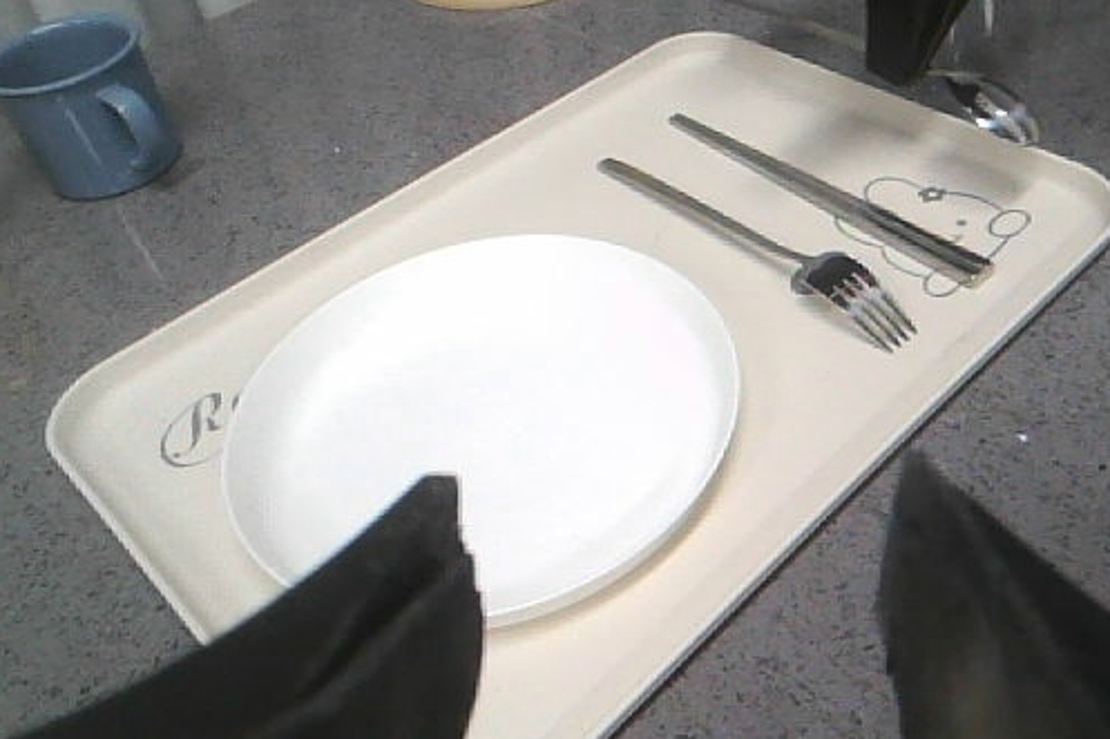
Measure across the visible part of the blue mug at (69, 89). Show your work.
Real size ≈ 9.4 cm
Endpoints: (45, 23), (108, 195)
Size in pixels = sqrt((108 - 45)^2 + (195 - 23)^2) = 183 px
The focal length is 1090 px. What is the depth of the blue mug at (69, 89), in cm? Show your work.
Distance from the camera = focal length * real size / size in pixels = 1090 * 9.4 / 183 = 56.0 cm
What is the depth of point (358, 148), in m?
0.573
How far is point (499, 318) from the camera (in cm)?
45.2
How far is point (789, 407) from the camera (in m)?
0.400
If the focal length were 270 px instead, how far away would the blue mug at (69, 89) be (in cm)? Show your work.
Distance from the camera = focal length * real size / size in pixels = 270 * 9.4 / 183 = 13.9 cm
